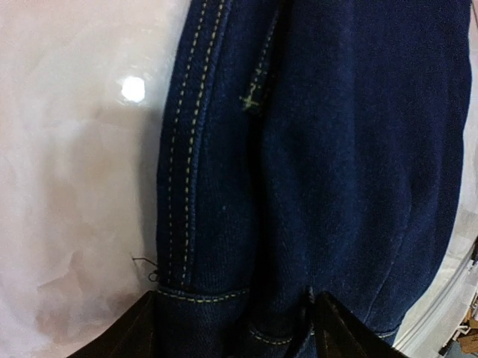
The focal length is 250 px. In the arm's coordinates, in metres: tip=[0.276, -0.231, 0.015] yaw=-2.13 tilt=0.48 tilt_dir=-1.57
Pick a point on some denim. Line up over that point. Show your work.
Denim: pixel (311, 152)
Spot straight below the gripper: (237, 305)
Gap right in the picture ≈ 0.032 m
Gap up in the picture ≈ 0.060 m
Picture right, in the arm's axes = (cos(yaw), sin(yaw)) = (cos(-2.13), sin(-2.13)) = (-0.531, -0.848)
Picture up, in the arm's axes = (-sin(yaw), cos(yaw)) = (0.848, -0.531)
Move = gap right × picture right + gap up × picture up = 0.032 × (-0.531, -0.848) + 0.060 × (0.848, -0.531) = (0.034, -0.059) m
New position = tip + move = (0.276, -0.231) + (0.034, -0.059) = (0.310, -0.290) m
Distance to move = √(0.034² + (-0.059)²) = 0.068 m
Already lined up (within 0.02 m)? 0.068 ≥ 0.02, so no
